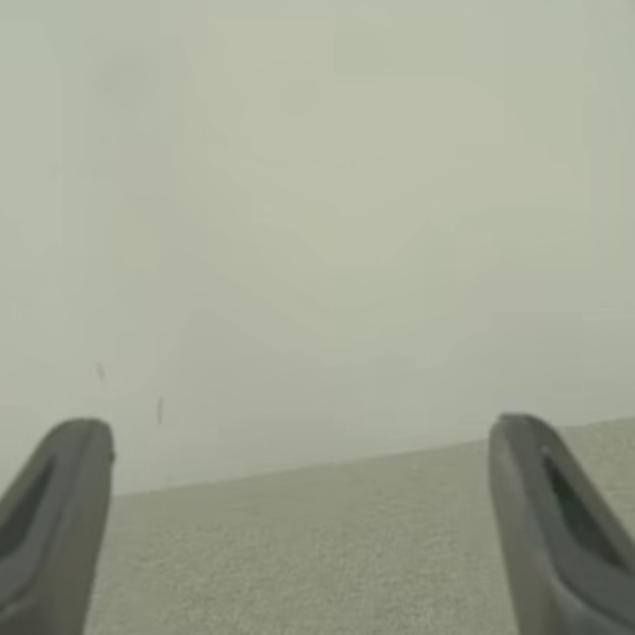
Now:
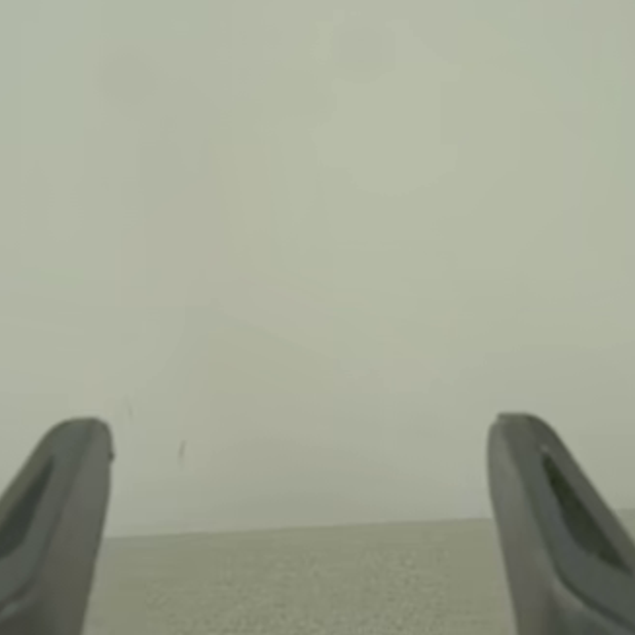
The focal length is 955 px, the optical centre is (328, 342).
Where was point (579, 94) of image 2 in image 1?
[519, 18]
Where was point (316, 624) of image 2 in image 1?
[300, 558]
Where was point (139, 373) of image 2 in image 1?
[115, 335]
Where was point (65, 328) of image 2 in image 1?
[38, 298]
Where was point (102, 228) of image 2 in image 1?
[63, 196]
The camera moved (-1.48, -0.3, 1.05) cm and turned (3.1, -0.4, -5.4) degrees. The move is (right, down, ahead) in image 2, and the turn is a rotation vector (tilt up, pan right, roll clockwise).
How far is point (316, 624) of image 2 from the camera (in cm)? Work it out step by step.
Same point in image 1: (300, 558)
Lens distortion: small
Corrected for the turn = (300, 558) rotated by (-3.1, 0.4, 5.4) degrees = (283, 610)
Shift in x = 283 − 316 = -33 px
Pixels from centre = 283 − 328 = -45 px
Depth = (focal length × move right − pixels from centre × move ahead) / shift = (955 × (-1.48) − (-45) × 1.05) / (-33) = (-1413.4 − (-47.25)) / (-33) = -1366.15 / (-33) = 41.4 cm
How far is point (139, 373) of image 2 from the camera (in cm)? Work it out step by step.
Same point in image 1: (115, 335)
Lens distortion: small
Corrected for the turn = (115, 335) rotated by (-3.1, 0.4, 5.4) degrees = (121, 367)
Shift in x = 121 − 139 = -18 px
Pixels from centre = 121 − 328 = -207 px
Depth = (focal length × move right − pixels from centre × move ahead) / shift = (955 × (-1.48) − (-207) × 1.05) / (-18) = (-1413.4 − (-217.35)) / (-18) = -1196.05 / (-18) = 66.4 cm
